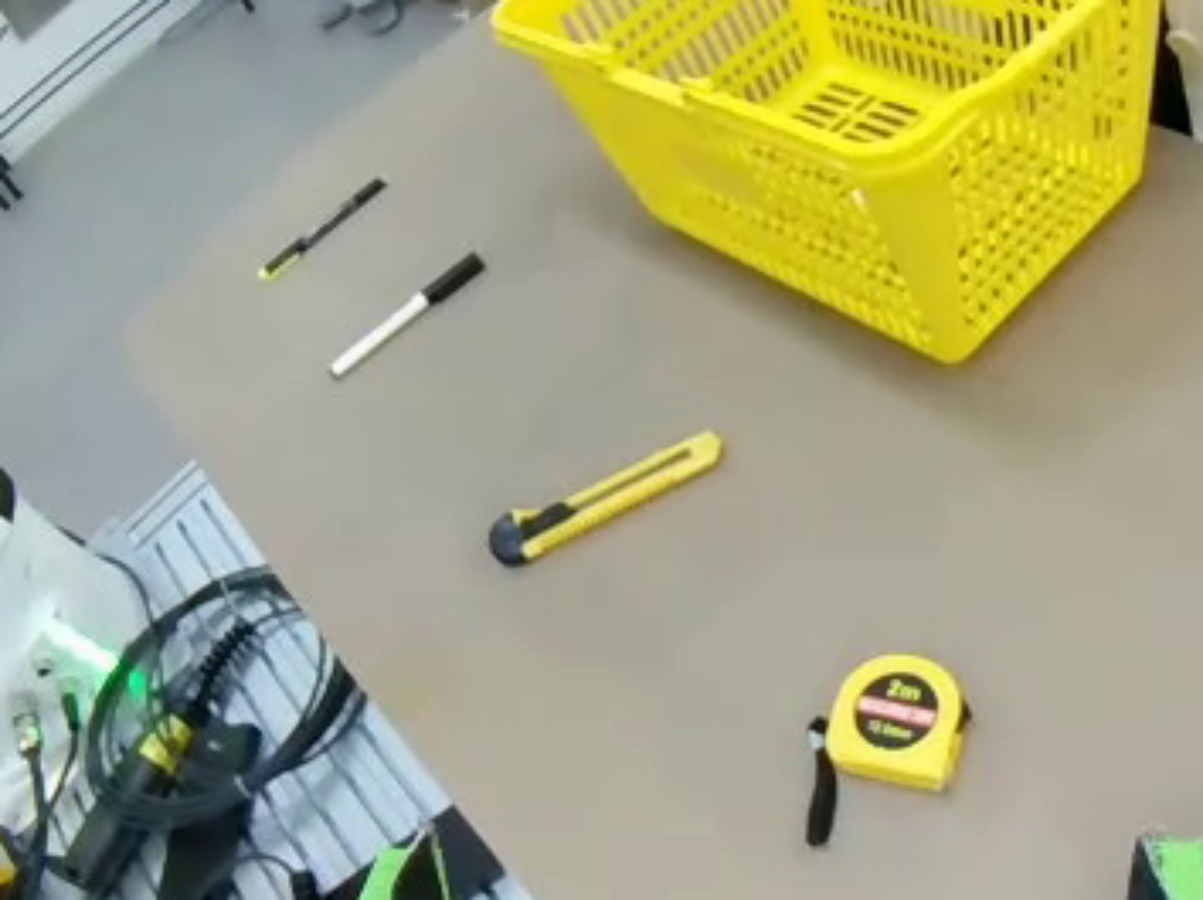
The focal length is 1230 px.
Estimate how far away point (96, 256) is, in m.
3.104
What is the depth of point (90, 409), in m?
2.642
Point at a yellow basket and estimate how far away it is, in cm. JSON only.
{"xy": [861, 62], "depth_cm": 85.5}
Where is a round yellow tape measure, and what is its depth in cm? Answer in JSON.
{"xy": [898, 718], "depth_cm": 54.5}
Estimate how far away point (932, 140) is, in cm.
51.7
